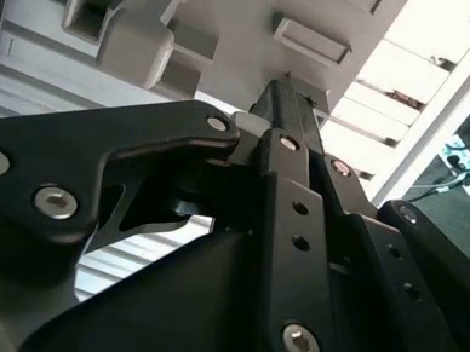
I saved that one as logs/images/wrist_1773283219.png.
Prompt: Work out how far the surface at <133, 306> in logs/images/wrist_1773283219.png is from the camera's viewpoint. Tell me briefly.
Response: Estimated at 7.0 cm.

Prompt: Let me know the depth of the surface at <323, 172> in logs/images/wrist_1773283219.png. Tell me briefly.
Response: 12.7 cm, roughly.

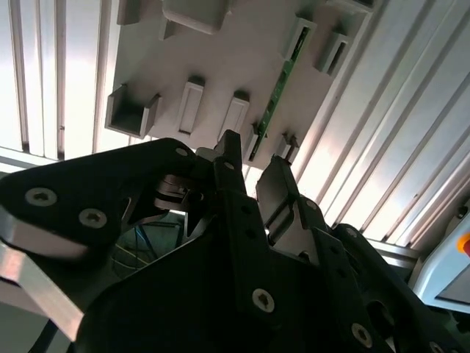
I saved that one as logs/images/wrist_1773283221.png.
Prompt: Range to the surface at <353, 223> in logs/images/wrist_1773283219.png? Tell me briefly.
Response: Somewhere near 10.5 cm.

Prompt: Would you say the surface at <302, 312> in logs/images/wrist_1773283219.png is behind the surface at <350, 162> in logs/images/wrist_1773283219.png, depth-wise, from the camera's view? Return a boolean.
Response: False

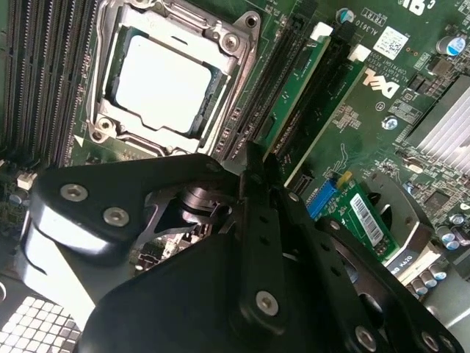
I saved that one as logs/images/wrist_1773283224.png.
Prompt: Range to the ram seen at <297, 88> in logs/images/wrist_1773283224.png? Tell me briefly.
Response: I'd say 14.2 cm.

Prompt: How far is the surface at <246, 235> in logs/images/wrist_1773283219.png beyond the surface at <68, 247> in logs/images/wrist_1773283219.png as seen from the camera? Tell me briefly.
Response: My estimate is 2.2 cm.

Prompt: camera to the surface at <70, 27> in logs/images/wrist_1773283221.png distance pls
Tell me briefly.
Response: Maybe 27.0 cm.

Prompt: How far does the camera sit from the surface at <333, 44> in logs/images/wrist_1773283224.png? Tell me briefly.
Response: Roughly 13.5 cm from the viewpoint.

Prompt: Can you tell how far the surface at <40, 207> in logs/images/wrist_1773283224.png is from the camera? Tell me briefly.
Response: Estimated at 6.9 cm.

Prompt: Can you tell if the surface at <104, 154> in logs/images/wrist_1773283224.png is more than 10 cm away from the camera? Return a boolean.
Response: True

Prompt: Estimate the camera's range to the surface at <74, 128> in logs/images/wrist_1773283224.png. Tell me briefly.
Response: 17.4 cm, roughly.

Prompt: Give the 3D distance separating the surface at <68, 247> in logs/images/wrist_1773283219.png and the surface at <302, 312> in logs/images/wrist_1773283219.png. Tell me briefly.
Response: I'd say 3.6 cm.

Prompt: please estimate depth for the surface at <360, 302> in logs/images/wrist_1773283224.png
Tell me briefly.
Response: The depth is 7.8 cm.

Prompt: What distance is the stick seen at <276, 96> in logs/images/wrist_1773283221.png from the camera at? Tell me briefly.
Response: Looks like 28.7 cm.

